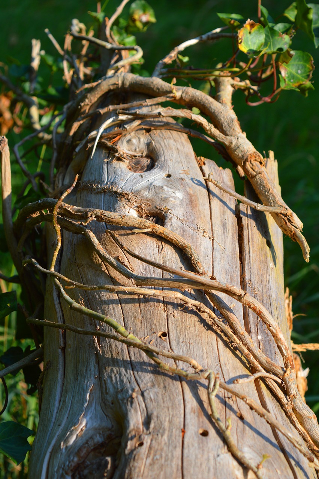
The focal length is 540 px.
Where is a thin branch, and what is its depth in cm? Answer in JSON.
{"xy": [119, 339], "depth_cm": 50.3}
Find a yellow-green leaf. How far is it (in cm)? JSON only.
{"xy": [251, 38], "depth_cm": 65.3}
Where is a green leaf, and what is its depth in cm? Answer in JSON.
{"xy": [31, 372], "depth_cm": 65.9}
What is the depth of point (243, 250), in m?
0.601
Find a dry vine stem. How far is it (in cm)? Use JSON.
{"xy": [221, 131], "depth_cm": 65.2}
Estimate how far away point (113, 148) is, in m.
0.640
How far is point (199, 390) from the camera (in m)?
0.488
